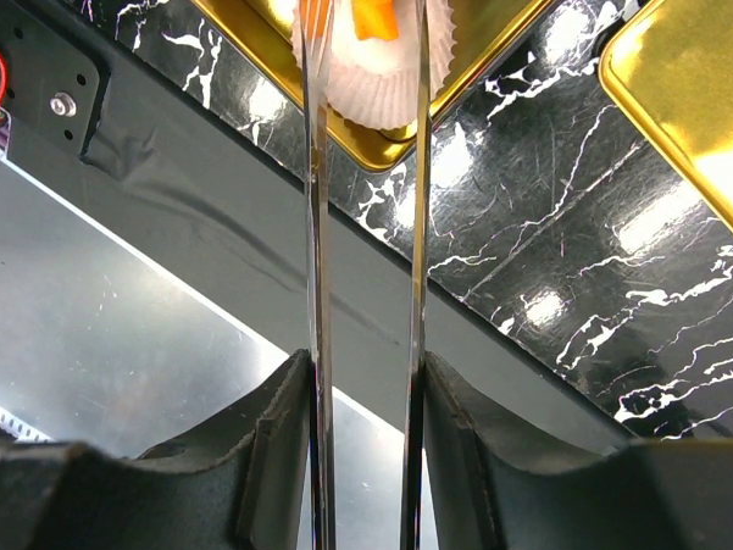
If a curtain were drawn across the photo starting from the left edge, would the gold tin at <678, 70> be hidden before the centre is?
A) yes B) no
B)
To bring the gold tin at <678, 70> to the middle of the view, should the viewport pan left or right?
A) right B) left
A)
